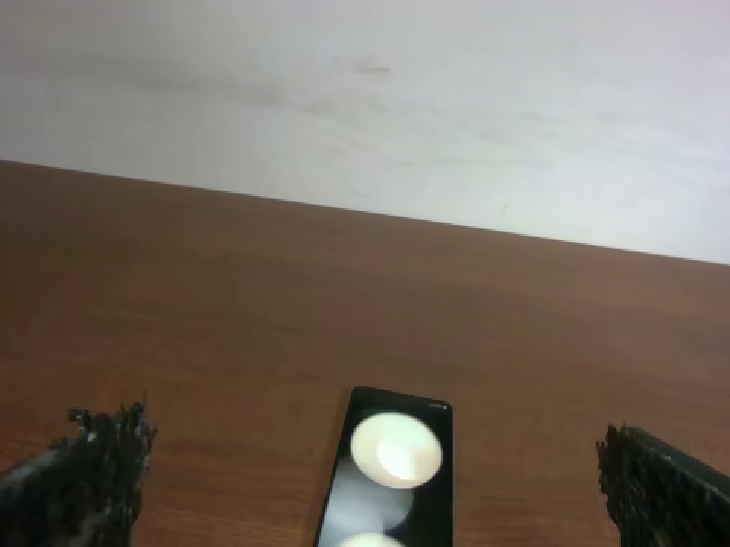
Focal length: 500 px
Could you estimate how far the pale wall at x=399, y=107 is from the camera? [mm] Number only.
558
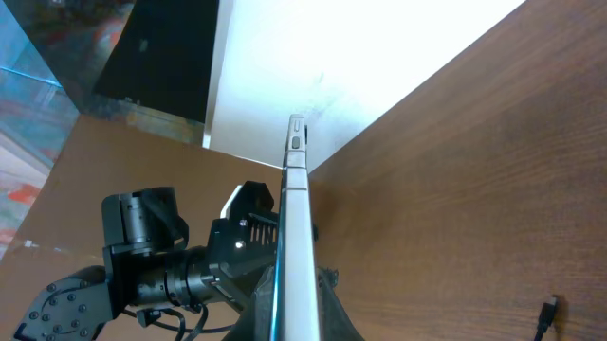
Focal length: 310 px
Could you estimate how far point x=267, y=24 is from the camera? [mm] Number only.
513
